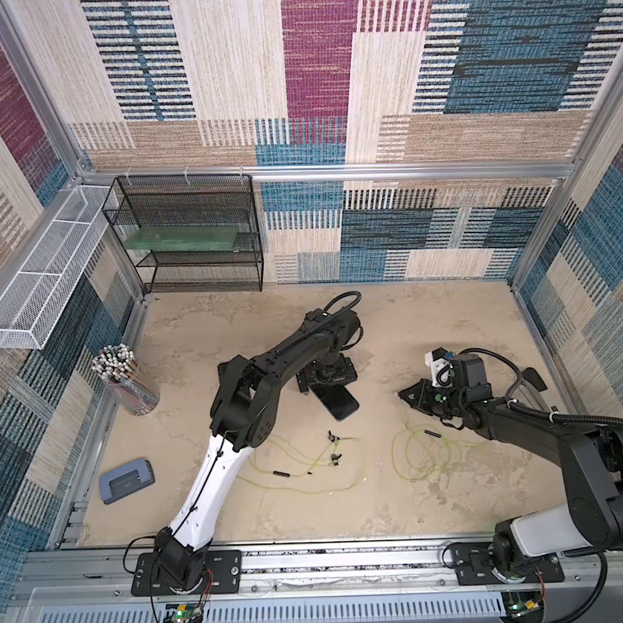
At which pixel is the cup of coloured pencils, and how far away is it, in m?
(137, 394), 0.912 m
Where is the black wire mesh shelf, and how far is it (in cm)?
(191, 231), 110.2 cm
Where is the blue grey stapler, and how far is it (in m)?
(135, 474), 0.848 m
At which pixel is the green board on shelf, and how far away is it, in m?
(153, 238), 0.996 m
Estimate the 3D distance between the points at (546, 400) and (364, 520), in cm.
51.9
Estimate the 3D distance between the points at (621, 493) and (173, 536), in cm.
63.7
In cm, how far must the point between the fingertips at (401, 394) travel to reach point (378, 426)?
9.2
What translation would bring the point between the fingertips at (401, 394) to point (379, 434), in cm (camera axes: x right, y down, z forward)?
-5.3, 9.3, -0.7
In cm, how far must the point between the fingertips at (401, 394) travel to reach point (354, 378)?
11.5
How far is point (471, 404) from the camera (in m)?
0.71
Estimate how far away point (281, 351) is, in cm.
66.2
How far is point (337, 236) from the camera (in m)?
1.15
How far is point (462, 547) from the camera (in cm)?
76.8
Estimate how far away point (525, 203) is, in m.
1.06
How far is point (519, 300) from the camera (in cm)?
125.3
